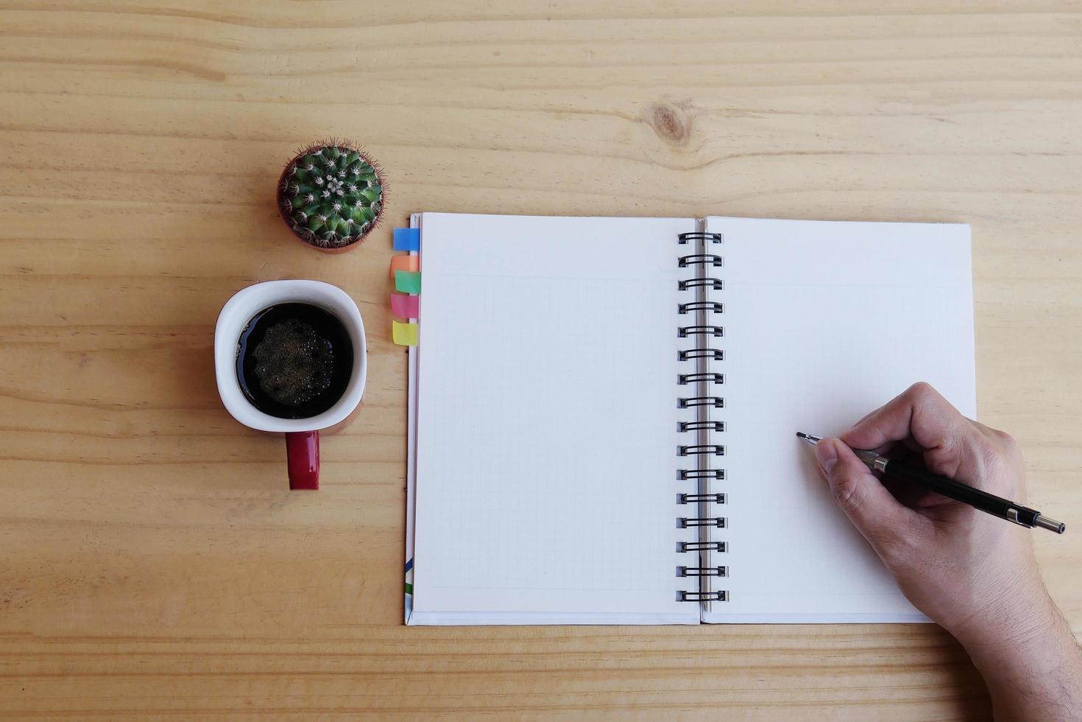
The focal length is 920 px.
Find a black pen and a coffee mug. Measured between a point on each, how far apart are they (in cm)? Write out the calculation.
Black pen: pixel (955, 489), depth ≈ 45.4 cm
Coffee mug: pixel (275, 423), depth ≈ 43.2 cm
Difference in the image plane ≈ 33.0 cm
Depth difference = 45.4 − 43.2 = 2.2 cm
Distance = √(difference in the image plane² + depth difference²) = √(33.0² + 2.2²) = 33.1 cm
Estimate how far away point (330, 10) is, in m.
0.51
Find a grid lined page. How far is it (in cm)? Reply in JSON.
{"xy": [547, 418], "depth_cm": 49.4}
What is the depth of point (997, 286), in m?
0.52
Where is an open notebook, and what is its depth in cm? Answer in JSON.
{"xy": [661, 412], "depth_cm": 49.8}
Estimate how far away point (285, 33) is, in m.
0.51
